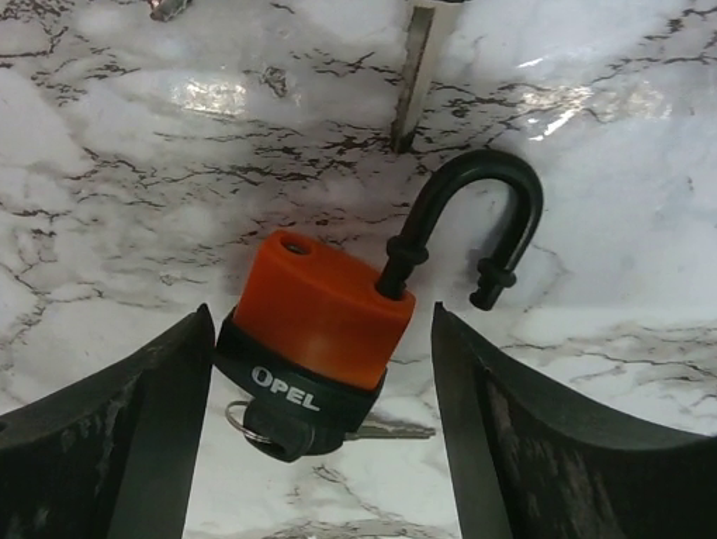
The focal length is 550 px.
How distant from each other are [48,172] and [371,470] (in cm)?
15.0

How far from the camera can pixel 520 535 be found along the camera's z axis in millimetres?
79

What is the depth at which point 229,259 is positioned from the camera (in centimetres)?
15.5

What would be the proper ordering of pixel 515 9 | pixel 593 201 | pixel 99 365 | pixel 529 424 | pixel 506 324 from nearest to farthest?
pixel 529 424 → pixel 515 9 → pixel 593 201 → pixel 506 324 → pixel 99 365

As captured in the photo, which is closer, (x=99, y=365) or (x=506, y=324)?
(x=506, y=324)

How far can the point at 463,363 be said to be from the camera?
0.376 ft

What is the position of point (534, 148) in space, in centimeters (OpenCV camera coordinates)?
(4.1, -2.8, 12.8)

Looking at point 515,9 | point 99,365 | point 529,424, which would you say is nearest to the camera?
point 529,424

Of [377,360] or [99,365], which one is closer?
[377,360]

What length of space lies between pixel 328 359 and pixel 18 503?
0.279ft

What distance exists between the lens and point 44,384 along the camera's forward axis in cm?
19.6

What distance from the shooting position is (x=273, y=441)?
167 mm

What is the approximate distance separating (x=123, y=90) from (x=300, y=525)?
192 mm

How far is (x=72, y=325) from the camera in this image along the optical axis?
17.6cm

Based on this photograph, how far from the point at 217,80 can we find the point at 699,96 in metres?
0.106

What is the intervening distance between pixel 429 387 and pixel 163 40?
12.6 cm

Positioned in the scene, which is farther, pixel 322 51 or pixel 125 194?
pixel 125 194

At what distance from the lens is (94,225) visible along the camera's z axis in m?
0.151

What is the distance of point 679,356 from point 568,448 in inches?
4.86

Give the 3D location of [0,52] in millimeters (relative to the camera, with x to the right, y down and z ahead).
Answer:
(-83, -50, 123)

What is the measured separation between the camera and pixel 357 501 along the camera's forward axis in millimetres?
224

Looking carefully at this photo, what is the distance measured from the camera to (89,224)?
151 millimetres

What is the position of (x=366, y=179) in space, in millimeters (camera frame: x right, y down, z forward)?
(2, -22, 136)
